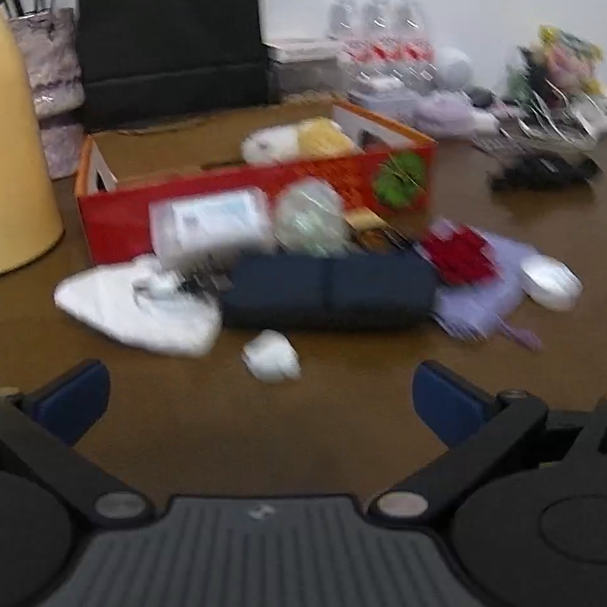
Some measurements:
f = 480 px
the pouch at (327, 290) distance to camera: 29.3 cm
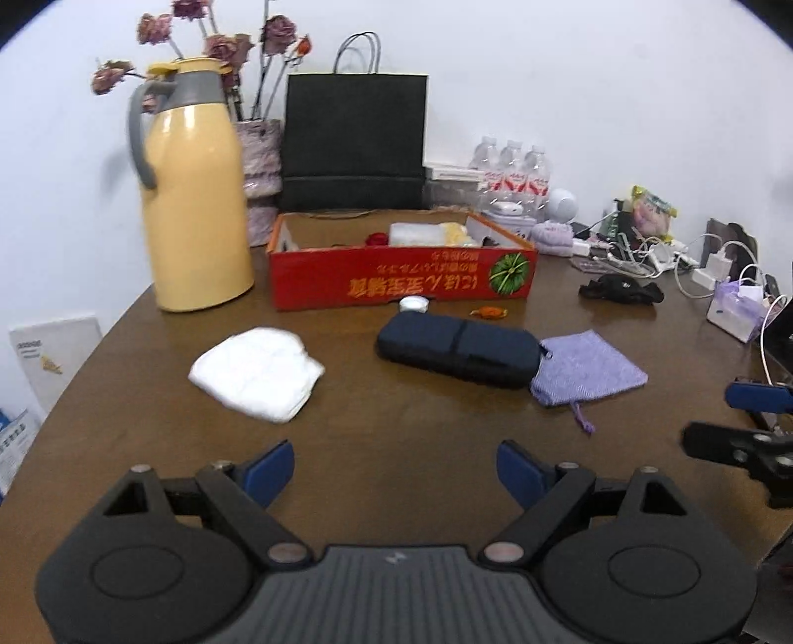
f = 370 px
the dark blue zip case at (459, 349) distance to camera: 29.4 cm
